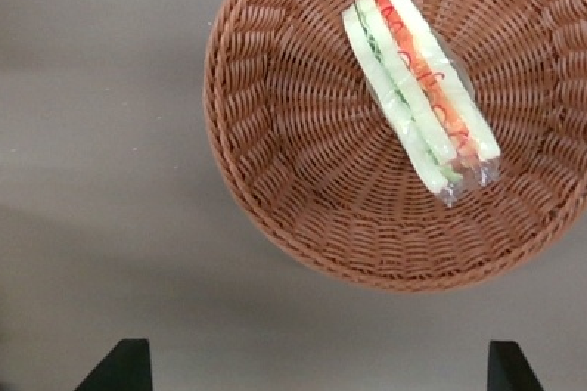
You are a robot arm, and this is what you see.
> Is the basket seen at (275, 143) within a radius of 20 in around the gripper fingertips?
yes
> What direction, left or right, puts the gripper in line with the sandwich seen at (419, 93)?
right
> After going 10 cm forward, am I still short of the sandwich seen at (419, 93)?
yes
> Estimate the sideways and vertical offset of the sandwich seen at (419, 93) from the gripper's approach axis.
right by 1.8 in; up by 2.5 in
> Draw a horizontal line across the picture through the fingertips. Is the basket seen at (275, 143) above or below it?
above
